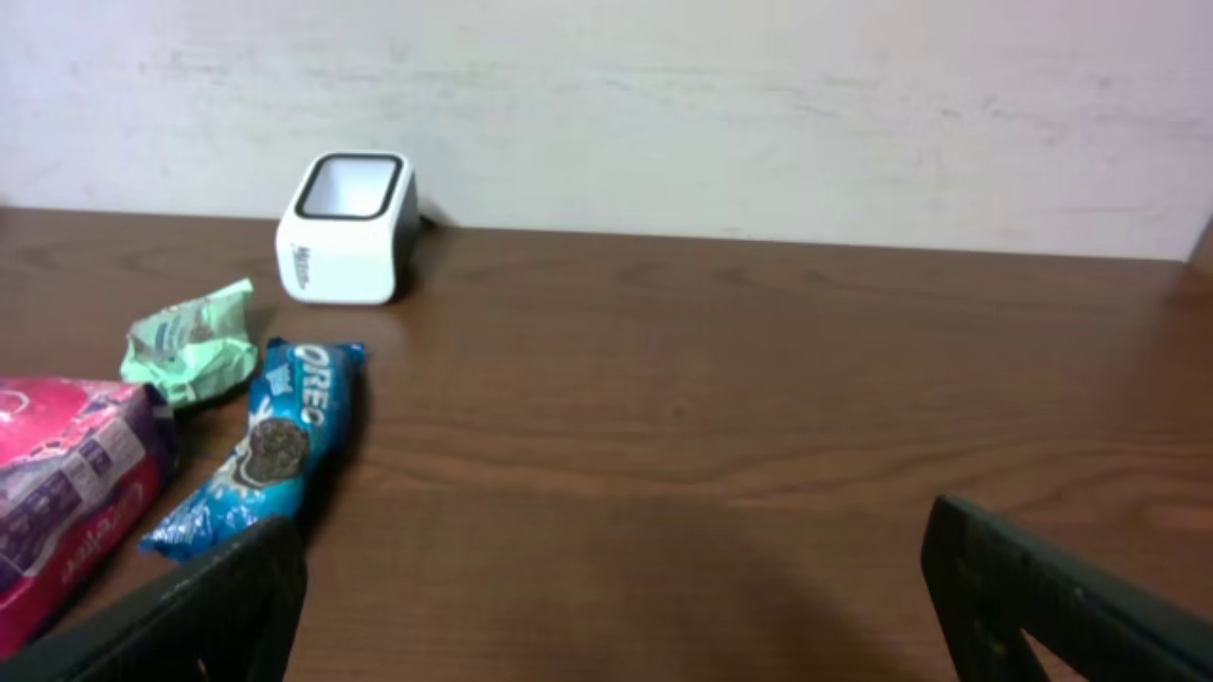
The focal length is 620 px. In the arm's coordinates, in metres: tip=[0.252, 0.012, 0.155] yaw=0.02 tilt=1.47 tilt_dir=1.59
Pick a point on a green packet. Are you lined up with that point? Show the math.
Green packet: at (192, 351)
Where the gripper would land if lowered straight down: below the picture
Offset right in the picture ≈ -0.237 m
Offset up in the picture ≈ 0.236 m
Picture right, in the arm's axes = (cos(yaw), sin(yaw)) = (cos(0.02), sin(0.02)) = (1.000, 0.020)
Picture up, in the arm's axes = (-sin(yaw), cos(yaw)) = (-0.020, 1.000)
Move = offset right × picture right + offset up × picture up = -0.237 × (1.000, 0.020) + 0.236 × (-0.020, 1.000) = (-0.242, 0.231) m
Goal = tip + move = (0.252, 0.012) + (-0.242, 0.231) = (0.010, 0.243) m
Length of the move = √((-0.242)² + 0.231²) = 0.335 m
Lined up (within 0.02 m)? 0.335 ≥ 0.02, so no
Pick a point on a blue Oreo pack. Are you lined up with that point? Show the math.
Blue Oreo pack: at (300, 394)
Where the gripper would land if lowered straight down: below the picture
Offset right in the picture ≈ -0.152 m
Offset up in the picture ≈ 0.189 m
Picture right, in the arm's axes = (cos(yaw), sin(yaw)) = (cos(0.02), sin(0.02)) = (1.000, 0.020)
Picture up, in the arm's axes = (-sin(yaw), cos(yaw)) = (-0.020, 1.000)
Move = offset right × picture right + offset up × picture up = -0.152 × (1.000, 0.020) + 0.189 × (-0.020, 1.000) = (-0.156, 0.186) m
Goal = tip + move = (0.252, 0.012) + (-0.156, 0.186) = (0.096, 0.198) m
Length of the move = √((-0.156)² + 0.186²) = 0.243 m
Lined up (within 0.02 m)? 0.243 ≥ 0.02, so no
